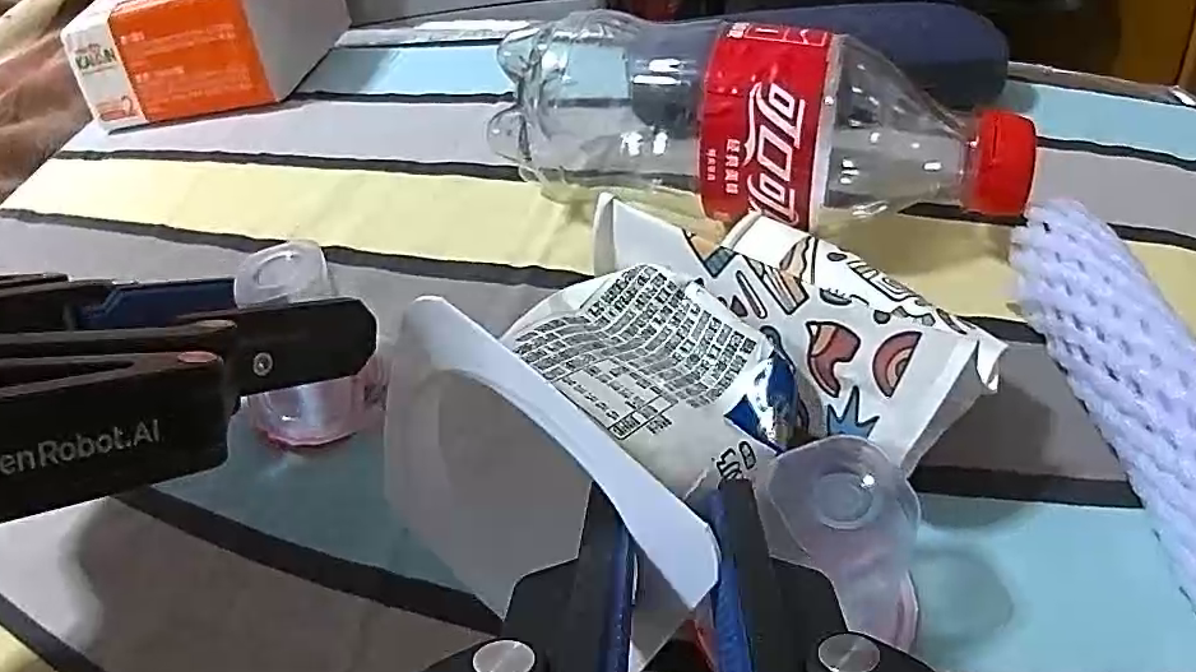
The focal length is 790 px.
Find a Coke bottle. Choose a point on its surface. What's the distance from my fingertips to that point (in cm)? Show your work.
Where the fingertips would meet: at (662, 527), depth ≈ 12.9 cm
Coke bottle: at (800, 125), depth ≈ 19.4 cm
Ahead = object depth - fingertip depth = 19.4 - 12.9 = 6.5 cm
Right of the fingertips ≈ 3.6 cm
Down from the fingertips ≈ -8.4 cm
Distance = √(ahead² + right² + down²) = √(6.5² + 3.6² + (-8.4)²) = 11.2 cm
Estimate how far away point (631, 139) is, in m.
0.218
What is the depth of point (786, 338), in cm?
14.8
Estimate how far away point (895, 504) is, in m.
0.126
